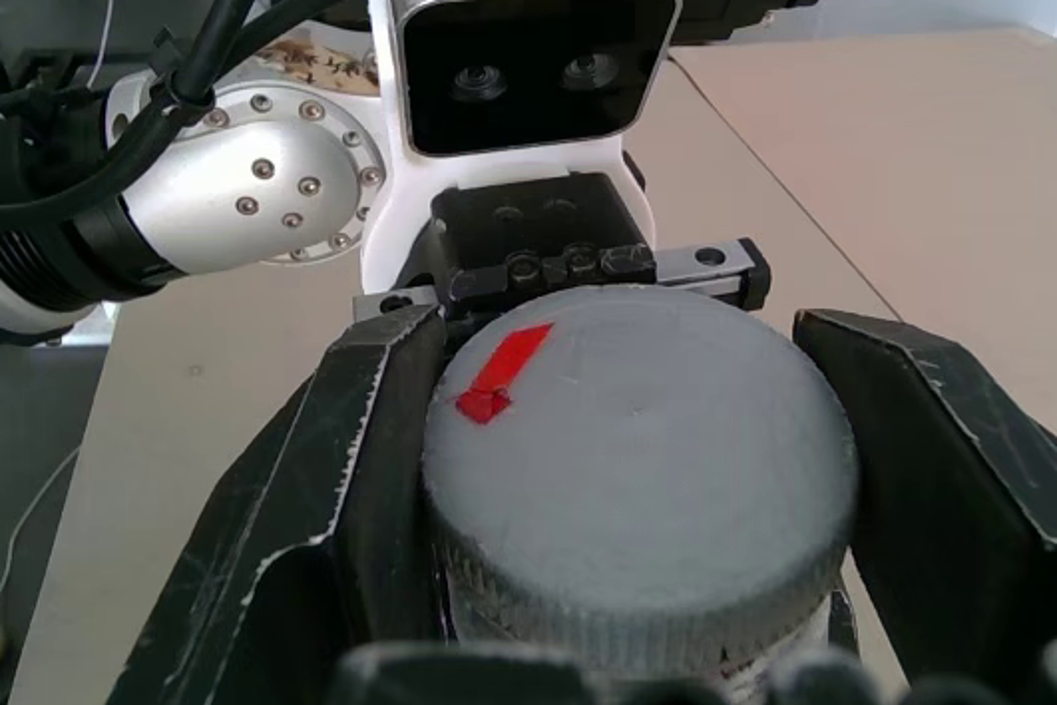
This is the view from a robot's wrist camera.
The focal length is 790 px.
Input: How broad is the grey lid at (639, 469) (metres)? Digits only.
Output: 0.043
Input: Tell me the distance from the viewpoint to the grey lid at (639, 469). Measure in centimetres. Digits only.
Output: 7.8
